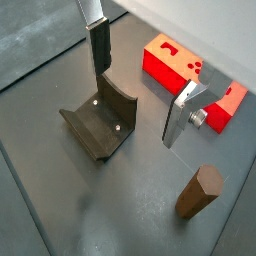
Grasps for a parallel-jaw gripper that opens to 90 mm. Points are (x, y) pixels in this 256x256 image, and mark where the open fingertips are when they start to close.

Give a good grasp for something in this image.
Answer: [[186, 169], [216, 212]]

